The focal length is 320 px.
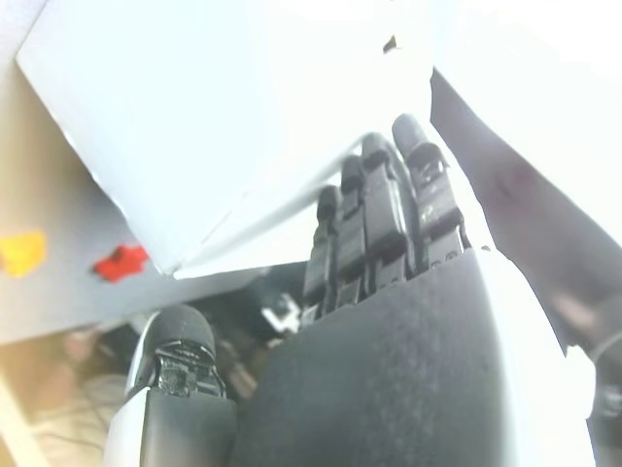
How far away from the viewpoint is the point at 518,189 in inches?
16.89

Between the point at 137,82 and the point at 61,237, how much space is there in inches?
9.92

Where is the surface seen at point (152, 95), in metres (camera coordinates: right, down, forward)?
(-0.078, -0.066, 0.138)

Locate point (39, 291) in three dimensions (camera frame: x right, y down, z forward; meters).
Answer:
(-0.323, 0.047, 0.346)

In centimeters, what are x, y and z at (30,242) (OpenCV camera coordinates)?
(-26.4, -0.5, 27.4)

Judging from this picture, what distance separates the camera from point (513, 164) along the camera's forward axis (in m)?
0.423

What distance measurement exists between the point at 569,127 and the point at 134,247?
508 millimetres

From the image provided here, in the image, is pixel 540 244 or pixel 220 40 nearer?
pixel 220 40

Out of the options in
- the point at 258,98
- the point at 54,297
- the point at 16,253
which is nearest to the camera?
the point at 258,98

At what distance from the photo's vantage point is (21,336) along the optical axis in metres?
0.389

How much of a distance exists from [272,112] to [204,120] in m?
0.031

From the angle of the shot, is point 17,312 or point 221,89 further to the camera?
point 17,312

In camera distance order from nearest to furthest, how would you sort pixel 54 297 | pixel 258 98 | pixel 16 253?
1. pixel 258 98
2. pixel 16 253
3. pixel 54 297

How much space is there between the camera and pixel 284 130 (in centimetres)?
11.8

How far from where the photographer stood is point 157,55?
13.6 cm

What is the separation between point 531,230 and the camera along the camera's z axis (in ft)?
1.412

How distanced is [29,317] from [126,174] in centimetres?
36.6

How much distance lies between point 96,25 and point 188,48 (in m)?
0.063

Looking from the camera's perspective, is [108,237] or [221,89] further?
[108,237]

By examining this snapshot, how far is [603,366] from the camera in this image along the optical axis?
373 mm

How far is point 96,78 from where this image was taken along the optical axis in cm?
15.0

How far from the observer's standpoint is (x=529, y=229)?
43.2 cm

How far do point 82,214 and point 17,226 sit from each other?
1.94 inches
